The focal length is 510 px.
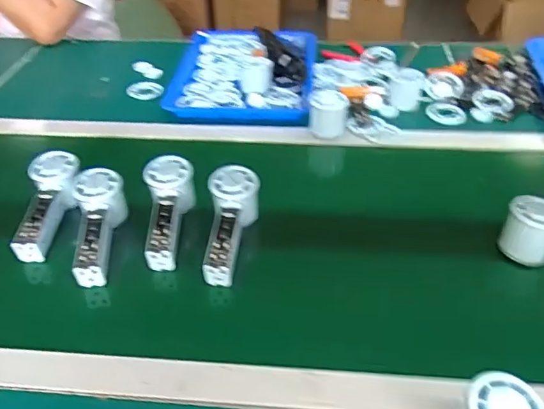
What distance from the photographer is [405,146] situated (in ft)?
2.566

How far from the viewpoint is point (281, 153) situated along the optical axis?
0.839 meters

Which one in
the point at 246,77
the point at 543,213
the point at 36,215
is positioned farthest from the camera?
the point at 246,77

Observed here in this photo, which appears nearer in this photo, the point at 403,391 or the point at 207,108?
the point at 403,391

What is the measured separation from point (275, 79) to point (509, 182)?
0.426 metres

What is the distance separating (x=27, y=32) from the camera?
3.531 ft

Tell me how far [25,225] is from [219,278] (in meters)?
0.249

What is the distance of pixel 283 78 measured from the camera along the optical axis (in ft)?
2.968

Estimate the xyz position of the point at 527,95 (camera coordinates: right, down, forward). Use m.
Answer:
(0.429, -0.183, 0.854)

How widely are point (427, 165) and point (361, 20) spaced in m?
2.171

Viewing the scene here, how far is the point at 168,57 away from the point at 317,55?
300 mm

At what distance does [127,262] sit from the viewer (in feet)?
2.224

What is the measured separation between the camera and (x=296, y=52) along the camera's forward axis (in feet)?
3.380

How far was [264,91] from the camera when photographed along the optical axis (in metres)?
0.890

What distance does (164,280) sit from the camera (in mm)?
597

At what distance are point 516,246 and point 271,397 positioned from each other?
31.8 cm

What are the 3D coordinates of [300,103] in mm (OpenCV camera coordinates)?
(47, -168, 848)

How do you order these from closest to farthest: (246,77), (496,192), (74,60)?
(496,192)
(246,77)
(74,60)

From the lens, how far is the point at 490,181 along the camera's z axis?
79.6 centimetres

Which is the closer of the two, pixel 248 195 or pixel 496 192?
pixel 248 195

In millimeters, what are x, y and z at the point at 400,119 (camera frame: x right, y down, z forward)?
(213, -141, 844)

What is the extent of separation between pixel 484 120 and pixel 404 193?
174mm

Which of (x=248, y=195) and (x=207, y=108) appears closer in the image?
(x=248, y=195)
